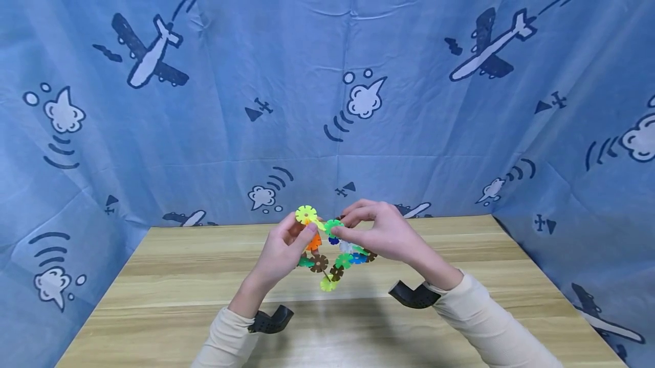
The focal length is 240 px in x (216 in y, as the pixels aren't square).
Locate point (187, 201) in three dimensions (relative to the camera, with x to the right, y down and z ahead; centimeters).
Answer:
(-34.6, 5.2, 64.8)

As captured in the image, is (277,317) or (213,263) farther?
(213,263)

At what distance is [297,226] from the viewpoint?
39.4 centimetres

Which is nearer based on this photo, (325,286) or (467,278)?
(467,278)

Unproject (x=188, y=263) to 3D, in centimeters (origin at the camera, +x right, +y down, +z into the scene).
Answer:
(-31.7, 21.8, 59.9)

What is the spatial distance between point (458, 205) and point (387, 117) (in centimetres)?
37.4

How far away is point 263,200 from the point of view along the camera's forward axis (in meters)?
0.66

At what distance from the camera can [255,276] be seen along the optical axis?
0.34 m

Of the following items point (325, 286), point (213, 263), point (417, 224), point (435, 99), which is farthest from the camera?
point (417, 224)

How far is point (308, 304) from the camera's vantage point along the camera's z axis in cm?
51.7

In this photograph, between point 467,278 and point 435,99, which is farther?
point 435,99

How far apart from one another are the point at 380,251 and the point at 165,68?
51.1 cm

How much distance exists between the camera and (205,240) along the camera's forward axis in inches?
26.30

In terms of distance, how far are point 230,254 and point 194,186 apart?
0.708 ft

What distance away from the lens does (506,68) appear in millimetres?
470

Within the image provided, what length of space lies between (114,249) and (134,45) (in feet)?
1.73

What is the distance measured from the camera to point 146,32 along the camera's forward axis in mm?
421

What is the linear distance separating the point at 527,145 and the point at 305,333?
2.251 feet

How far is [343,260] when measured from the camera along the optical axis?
395 mm

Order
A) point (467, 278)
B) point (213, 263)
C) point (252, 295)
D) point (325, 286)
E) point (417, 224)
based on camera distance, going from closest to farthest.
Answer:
point (467, 278) → point (252, 295) → point (325, 286) → point (213, 263) → point (417, 224)

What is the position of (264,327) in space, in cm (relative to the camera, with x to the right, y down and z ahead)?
(-7.7, 23.0, 35.2)

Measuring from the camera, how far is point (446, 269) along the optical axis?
0.958ft

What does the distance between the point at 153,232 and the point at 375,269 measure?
60.9 centimetres
